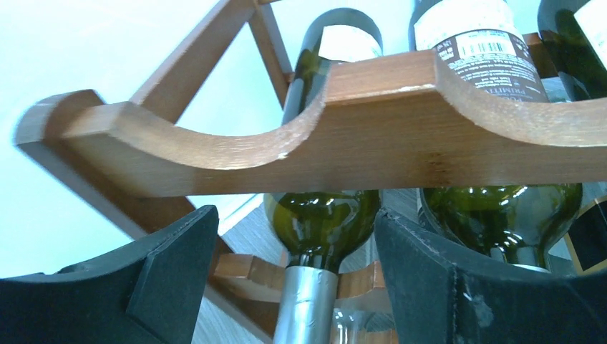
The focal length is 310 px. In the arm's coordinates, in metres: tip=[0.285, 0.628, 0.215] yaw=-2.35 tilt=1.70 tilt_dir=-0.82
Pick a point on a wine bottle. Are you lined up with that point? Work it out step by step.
Wine bottle: pixel (572, 25)
Going straight down, the gripper lands at: (304, 237)
Offset right in the picture ≈ 0.187 m
Offset up in the picture ≈ 0.113 m
Picture right, in the arm's axes = (cos(yaw), sin(yaw)) = (cos(-2.35), sin(-2.35)) = (-0.703, -0.711)
Picture up, in the arm's axes = (-sin(yaw), cos(yaw)) = (0.711, -0.703)
Move = offset right × picture right + offset up × picture up = 0.187 × (-0.703, -0.711) + 0.113 × (0.711, -0.703) = (-0.051, -0.212) m
New position = tip + move = (0.285, 0.628) + (-0.051, -0.212) = (0.234, 0.416) m
Length of the move = √((-0.051)² + (-0.212)²) = 0.218 m
Lined up (within 0.02 m)? 0.218 ≥ 0.02, so no
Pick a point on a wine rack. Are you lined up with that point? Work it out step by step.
Wine rack: pixel (445, 135)
Going straight down, the gripper lands at: (304, 237)
Offset right in the picture ≈ 0.056 m
Offset up in the picture ≈ -0.036 m (measured parallel to the ground, though from here the point appears above the landing spot)
Picture right, in the arm's axes = (cos(yaw), sin(yaw)) = (cos(-2.35), sin(-2.35)) = (-0.703, -0.711)
Picture up, in the arm's axes = (-sin(yaw), cos(yaw)) = (0.711, -0.703)
Move = offset right × picture right + offset up × picture up = 0.056 × (-0.703, -0.711) + (-0.036) × (0.711, -0.703) = (-0.065, -0.015) m
New position = tip + move = (0.285, 0.628) + (-0.065, -0.015) = (0.220, 0.613) m
Length of the move = √((-0.065)² + (-0.015)²) = 0.067 m
Lined up (within 0.02 m)? 0.067 ≥ 0.02, so no
